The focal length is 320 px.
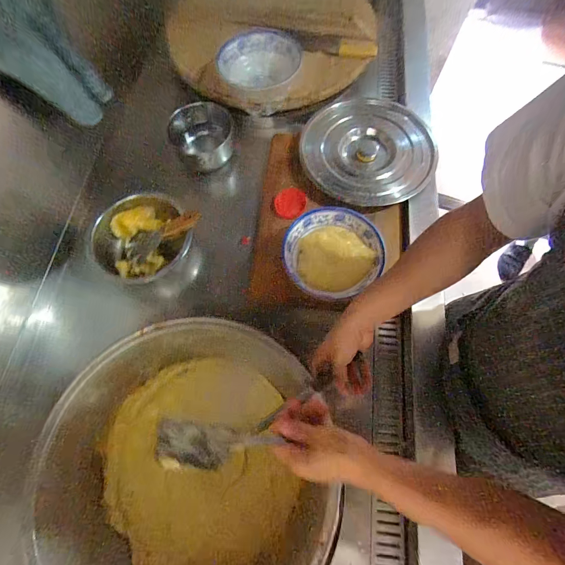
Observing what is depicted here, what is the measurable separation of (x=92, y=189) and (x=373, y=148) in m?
0.68

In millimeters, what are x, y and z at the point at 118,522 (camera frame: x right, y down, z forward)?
(-323, 472, 632)

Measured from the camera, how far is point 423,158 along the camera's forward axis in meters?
0.74

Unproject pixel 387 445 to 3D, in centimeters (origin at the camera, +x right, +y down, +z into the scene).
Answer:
(18.7, 28.9, 57.0)

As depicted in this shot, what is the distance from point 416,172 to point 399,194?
68 mm

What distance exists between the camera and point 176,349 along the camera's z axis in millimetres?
739

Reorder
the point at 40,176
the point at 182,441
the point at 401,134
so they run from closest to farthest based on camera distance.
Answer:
the point at 182,441, the point at 40,176, the point at 401,134

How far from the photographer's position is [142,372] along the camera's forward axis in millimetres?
718

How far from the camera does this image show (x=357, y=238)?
0.65 m

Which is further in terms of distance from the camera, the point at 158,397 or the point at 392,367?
the point at 158,397

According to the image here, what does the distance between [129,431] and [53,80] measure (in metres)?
0.71

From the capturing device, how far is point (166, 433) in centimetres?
35.6

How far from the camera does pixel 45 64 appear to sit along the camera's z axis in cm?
56.1

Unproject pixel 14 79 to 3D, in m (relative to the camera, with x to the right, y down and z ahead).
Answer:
(-0.470, -0.356, 0.562)

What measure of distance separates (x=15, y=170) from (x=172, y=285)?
0.40 m

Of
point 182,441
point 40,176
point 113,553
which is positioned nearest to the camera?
point 182,441

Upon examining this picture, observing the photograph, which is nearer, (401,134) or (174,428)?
(174,428)

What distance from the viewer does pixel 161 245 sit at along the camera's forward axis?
0.68 meters

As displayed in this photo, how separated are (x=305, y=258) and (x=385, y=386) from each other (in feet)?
0.94

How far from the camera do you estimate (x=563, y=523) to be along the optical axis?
28.5 centimetres

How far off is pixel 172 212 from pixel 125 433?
499 mm

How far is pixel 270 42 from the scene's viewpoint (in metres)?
0.80

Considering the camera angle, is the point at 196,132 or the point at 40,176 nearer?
the point at 40,176
